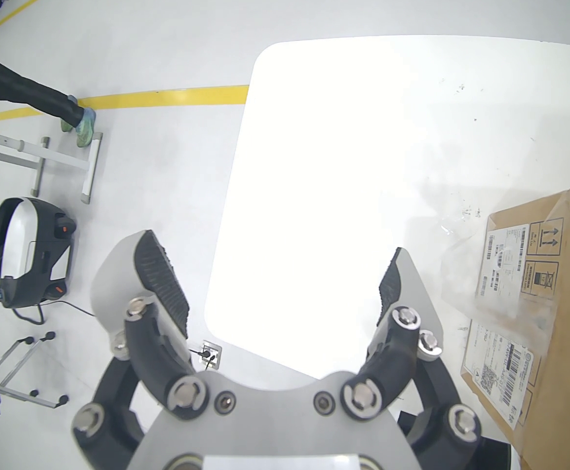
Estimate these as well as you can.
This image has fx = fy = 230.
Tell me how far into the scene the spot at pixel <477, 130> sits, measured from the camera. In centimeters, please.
33.7 centimeters.
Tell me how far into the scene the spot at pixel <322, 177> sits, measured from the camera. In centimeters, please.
40.3 centimeters.
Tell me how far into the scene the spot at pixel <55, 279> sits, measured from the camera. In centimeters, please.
138.8 centimeters.
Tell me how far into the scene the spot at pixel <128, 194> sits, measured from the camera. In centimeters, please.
136.4 centimeters.
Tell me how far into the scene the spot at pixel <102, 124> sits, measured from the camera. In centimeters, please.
148.0 centimeters.
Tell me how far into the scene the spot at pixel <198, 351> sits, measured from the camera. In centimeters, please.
113.2 centimeters.
